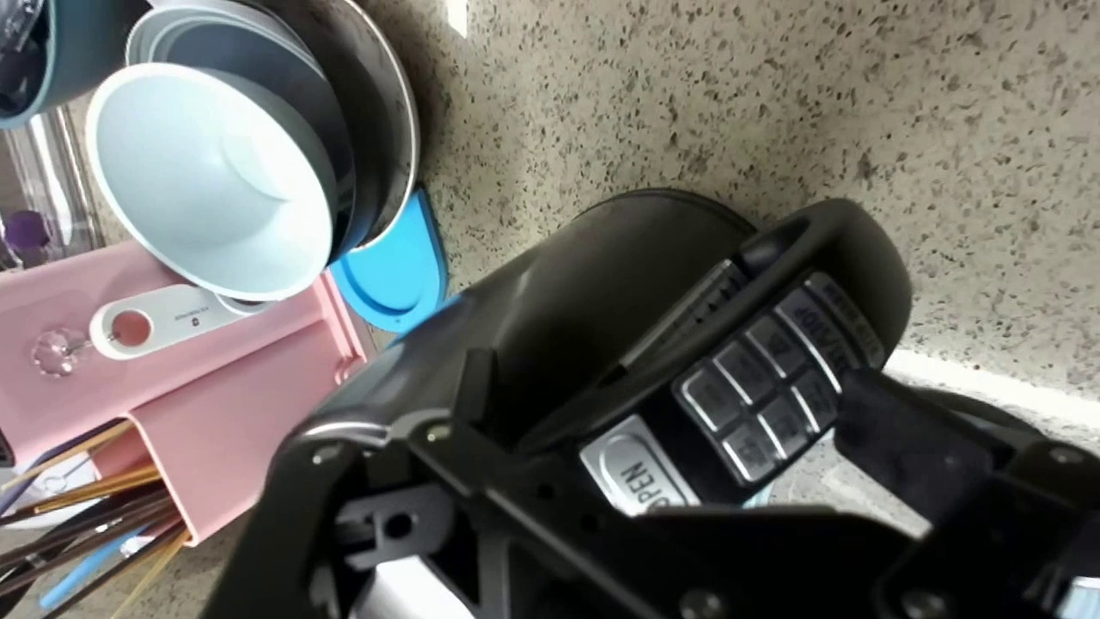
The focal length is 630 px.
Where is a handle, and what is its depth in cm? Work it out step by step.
Pixel: (169, 315)
Edges: (169, 287), (186, 339)
Size in pixels = sqrt((186 - 169)**2 + (339 - 287)**2) = 55 px
Actual size ~ 3.4 cm
Depth = focal length * actual size / size in pixels = 630 * 3.4 / 55 = 38.9 cm
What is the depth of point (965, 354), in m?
0.313
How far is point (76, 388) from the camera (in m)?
0.357
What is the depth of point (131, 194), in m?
0.385
